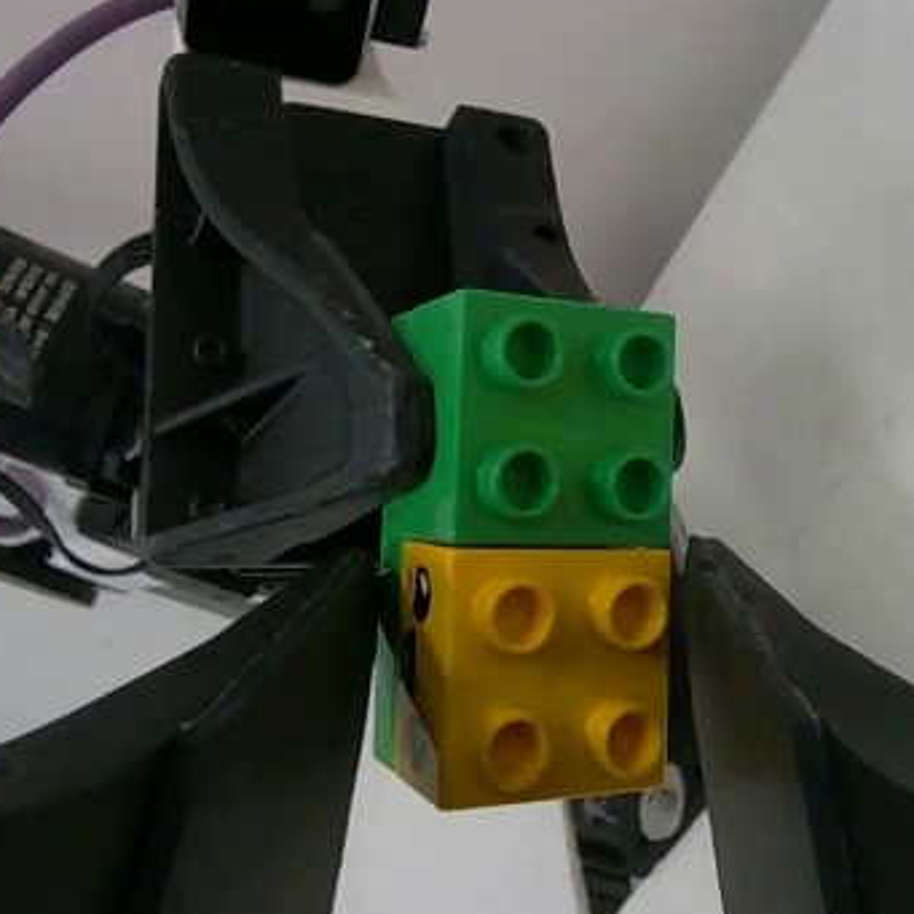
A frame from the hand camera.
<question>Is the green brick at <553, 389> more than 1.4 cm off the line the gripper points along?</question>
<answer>Yes.</answer>
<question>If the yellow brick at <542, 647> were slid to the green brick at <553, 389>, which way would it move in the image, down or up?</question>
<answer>up</answer>
